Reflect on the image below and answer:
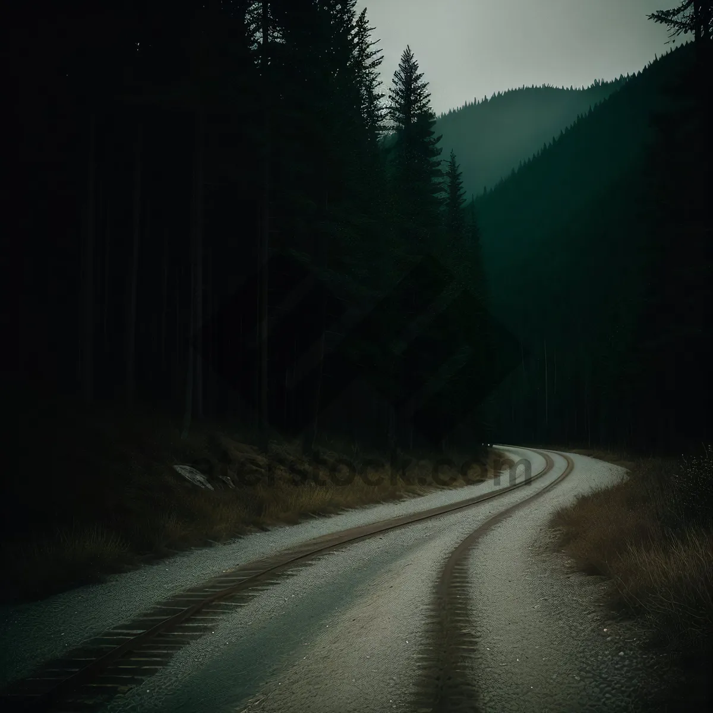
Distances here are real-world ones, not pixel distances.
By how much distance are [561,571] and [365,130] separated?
23.7 metres

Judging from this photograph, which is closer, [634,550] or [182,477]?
[634,550]

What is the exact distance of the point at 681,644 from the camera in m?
5.20

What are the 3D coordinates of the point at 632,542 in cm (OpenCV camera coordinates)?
(448, 302, 888)

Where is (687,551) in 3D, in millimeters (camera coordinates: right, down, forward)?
(4299, 2538, 7109)

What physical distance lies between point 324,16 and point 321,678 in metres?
22.3

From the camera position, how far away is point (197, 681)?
4.84m

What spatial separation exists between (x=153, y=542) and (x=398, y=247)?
21841mm

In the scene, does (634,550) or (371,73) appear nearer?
(634,550)

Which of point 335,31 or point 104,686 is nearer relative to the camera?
point 104,686

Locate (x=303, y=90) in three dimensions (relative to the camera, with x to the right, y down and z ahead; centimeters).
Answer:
(-202, -1010, 2077)

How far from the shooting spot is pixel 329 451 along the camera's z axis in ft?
82.1

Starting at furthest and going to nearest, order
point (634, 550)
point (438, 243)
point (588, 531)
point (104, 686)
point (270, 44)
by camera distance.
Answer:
point (438, 243), point (270, 44), point (588, 531), point (634, 550), point (104, 686)

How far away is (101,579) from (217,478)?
7650 mm

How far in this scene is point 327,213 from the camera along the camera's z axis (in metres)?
22.8

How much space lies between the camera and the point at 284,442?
23.1 meters

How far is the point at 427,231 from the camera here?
32188 mm

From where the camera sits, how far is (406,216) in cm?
3225

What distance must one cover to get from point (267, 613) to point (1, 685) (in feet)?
9.57

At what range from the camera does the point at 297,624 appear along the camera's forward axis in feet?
21.2

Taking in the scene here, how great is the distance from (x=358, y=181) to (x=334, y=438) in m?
12.7

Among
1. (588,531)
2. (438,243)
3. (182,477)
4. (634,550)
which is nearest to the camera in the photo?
(634,550)

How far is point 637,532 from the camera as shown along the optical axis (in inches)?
368
